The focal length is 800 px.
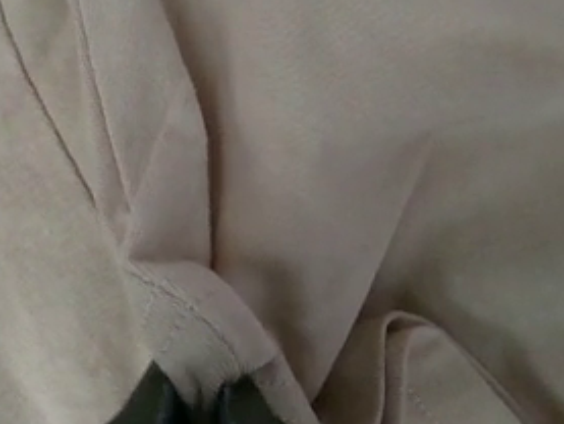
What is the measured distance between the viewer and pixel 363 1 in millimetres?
148

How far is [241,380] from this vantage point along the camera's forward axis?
12.8 centimetres

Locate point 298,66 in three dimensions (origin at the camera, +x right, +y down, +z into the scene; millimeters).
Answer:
(3, -27, 150)

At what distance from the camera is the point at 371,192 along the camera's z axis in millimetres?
157

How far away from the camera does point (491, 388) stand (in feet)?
0.567

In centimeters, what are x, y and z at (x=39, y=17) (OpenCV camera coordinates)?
(-5.0, -4.0, 16.2)

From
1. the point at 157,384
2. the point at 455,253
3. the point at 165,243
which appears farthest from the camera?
the point at 455,253

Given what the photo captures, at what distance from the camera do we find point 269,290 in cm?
15.6

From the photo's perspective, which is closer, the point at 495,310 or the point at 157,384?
the point at 157,384

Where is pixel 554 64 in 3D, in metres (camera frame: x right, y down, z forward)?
(0.050, -0.027, 0.154)

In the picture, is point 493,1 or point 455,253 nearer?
point 493,1

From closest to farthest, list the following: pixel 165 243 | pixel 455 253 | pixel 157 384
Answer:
pixel 157 384 < pixel 165 243 < pixel 455 253

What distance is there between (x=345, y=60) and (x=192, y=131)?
3.1 centimetres

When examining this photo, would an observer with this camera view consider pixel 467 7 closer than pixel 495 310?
Yes

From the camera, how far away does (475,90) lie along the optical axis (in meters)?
0.154

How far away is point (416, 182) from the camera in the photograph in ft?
0.527

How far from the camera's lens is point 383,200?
0.159 m

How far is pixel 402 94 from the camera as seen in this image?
15.0 cm

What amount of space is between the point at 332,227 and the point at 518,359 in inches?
2.05

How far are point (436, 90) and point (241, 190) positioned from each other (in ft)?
0.133

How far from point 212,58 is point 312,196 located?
0.032m

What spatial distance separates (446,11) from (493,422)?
87 mm

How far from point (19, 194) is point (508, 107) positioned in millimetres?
104
